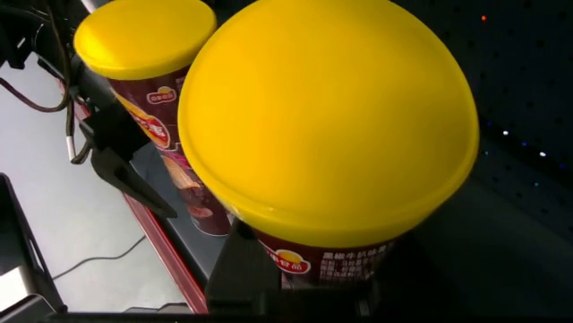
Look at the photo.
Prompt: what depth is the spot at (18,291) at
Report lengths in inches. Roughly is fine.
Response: The depth is 16 in.

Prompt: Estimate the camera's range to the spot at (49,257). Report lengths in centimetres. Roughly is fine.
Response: Maybe 126 cm.

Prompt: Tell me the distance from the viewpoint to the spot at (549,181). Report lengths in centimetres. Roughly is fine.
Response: It's roughly 27 cm from the lens.

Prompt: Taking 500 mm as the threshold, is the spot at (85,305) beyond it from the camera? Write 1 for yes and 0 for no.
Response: 1

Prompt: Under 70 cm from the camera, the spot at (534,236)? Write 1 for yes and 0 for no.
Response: 1

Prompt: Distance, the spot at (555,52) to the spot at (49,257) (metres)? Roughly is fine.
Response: It comes to 1.69 m.

